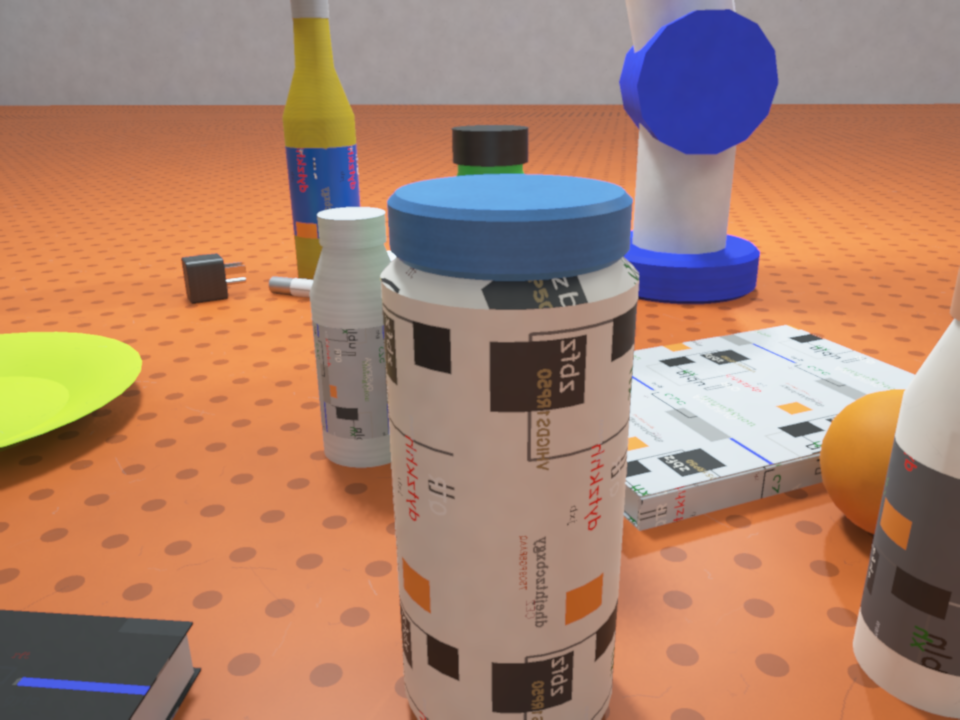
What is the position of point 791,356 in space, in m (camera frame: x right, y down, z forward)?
(0.184, -0.002, 0.456)

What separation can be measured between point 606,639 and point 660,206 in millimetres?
461

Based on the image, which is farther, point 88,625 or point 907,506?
point 88,625

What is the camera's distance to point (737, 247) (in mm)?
637

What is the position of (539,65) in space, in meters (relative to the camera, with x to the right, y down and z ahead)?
(0.260, -1.287, 3.378)

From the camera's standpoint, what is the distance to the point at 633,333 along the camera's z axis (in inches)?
7.26

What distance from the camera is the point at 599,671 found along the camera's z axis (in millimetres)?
210

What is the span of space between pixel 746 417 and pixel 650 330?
0.587ft

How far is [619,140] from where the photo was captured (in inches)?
73.04

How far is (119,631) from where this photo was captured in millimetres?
235

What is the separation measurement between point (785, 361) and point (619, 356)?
30.7 centimetres

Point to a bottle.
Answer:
(317,134)

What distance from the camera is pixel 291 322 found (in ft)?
1.891

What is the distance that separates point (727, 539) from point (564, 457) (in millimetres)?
164

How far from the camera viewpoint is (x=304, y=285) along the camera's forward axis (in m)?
0.629

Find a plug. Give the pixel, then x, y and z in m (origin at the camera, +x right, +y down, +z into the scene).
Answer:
(209, 277), at (-0.217, -0.066, 0.619)

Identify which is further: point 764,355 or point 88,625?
point 764,355

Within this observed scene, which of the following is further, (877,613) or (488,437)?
(877,613)

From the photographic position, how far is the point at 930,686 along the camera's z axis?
0.225 metres
